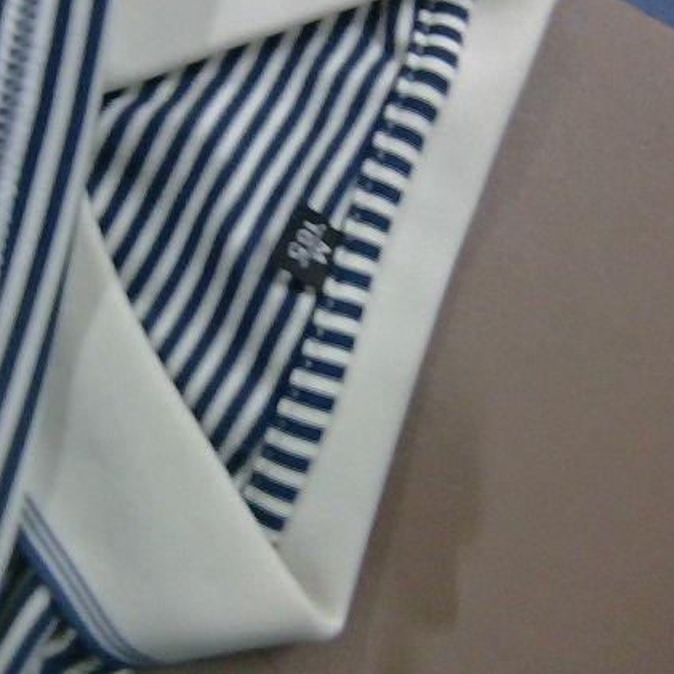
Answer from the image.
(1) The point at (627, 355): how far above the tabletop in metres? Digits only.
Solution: 0.000
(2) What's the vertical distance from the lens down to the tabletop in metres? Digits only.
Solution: 0.156
